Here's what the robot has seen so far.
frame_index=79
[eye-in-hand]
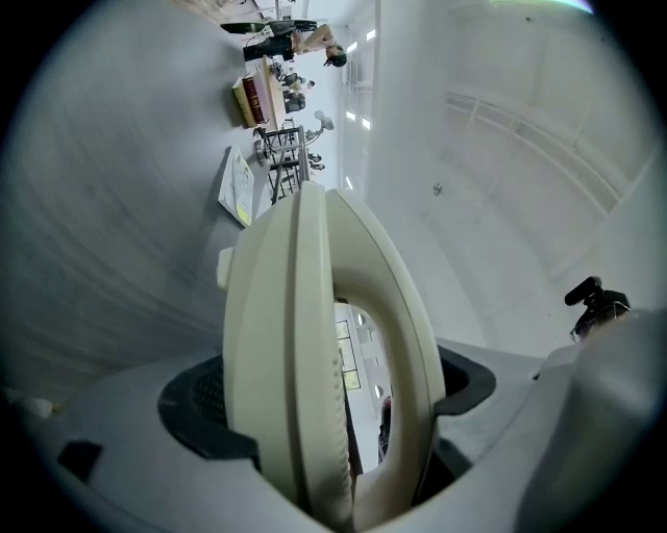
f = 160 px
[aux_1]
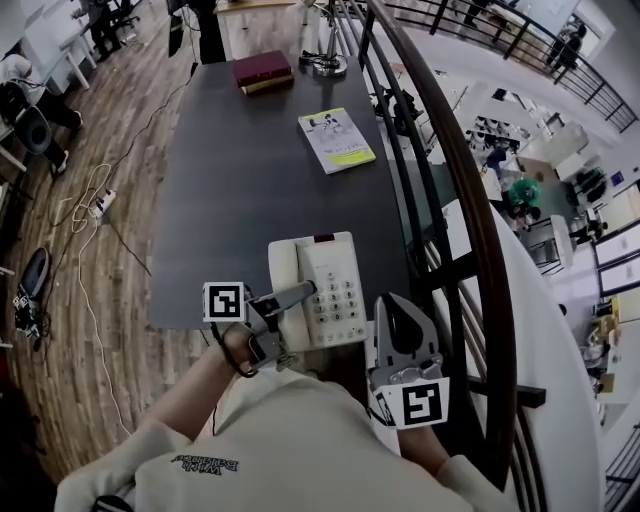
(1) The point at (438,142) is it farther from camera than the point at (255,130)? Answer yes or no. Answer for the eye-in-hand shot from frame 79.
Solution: Yes
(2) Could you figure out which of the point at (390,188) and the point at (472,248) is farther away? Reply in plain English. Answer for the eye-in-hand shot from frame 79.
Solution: The point at (390,188) is the more distant one.
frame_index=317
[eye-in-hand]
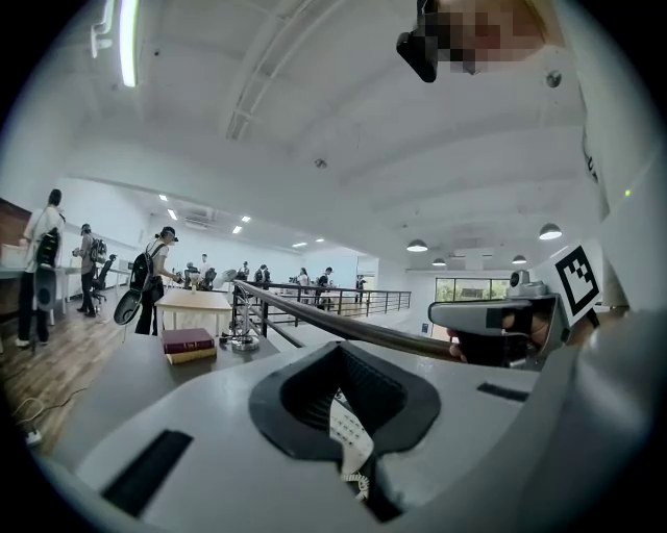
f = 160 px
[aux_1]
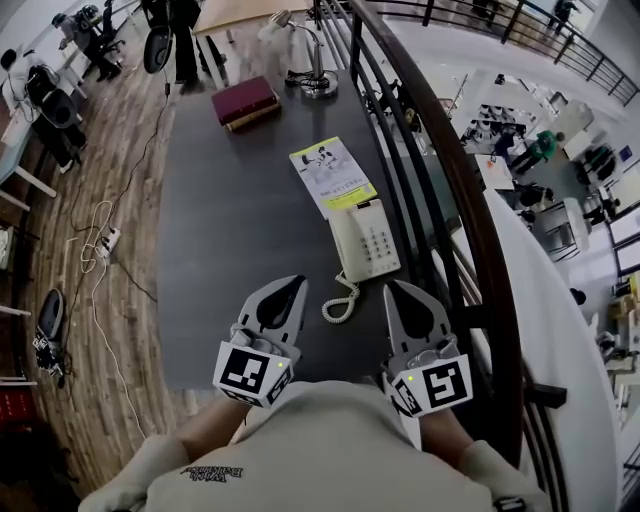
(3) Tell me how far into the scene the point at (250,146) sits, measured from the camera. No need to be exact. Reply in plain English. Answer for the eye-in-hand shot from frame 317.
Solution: Close to 2.3m.
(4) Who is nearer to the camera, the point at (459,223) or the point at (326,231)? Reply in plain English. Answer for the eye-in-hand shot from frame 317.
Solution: the point at (326,231)
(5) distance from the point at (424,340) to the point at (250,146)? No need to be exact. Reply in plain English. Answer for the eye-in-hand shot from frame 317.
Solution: I get 3.5m.
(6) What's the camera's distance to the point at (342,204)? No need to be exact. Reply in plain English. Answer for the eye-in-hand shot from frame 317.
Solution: Roughly 3.9m.
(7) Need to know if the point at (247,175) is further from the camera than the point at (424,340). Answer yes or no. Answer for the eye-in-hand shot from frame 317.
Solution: Yes
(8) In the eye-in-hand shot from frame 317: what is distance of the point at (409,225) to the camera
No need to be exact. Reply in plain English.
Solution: The camera is 5.2m from the point at (409,225).
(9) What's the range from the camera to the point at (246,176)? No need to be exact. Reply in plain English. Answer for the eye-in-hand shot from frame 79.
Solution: Depth: 0.5m.
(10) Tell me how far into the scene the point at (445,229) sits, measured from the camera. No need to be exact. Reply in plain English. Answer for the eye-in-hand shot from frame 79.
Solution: Maybe 2.8m.
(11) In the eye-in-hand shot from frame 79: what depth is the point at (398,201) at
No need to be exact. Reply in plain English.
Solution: The camera is 3.5m from the point at (398,201).
